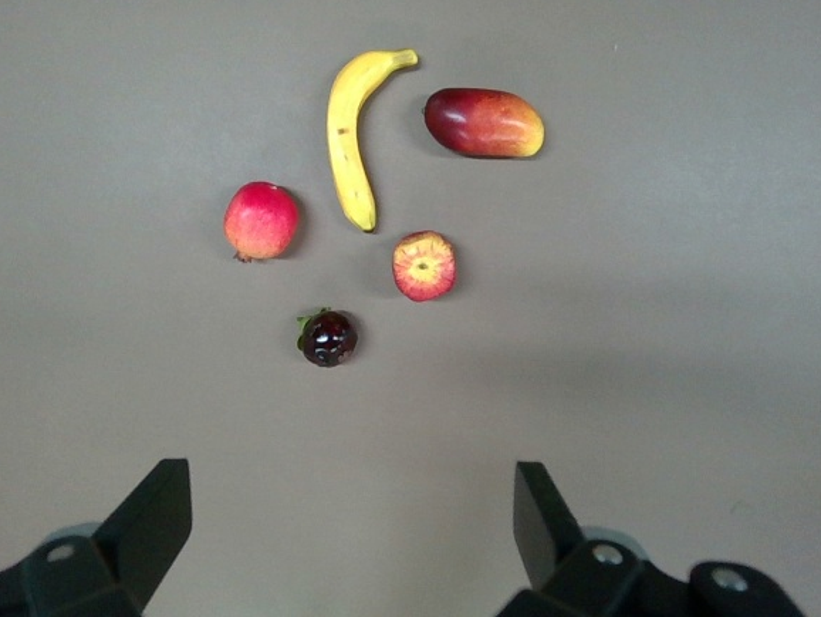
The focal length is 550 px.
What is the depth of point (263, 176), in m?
0.610
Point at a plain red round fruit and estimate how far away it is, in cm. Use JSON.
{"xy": [260, 218], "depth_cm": 55.0}
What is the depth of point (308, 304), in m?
0.625
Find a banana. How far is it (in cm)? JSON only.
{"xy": [371, 68], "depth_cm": 55.7}
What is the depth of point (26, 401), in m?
0.662
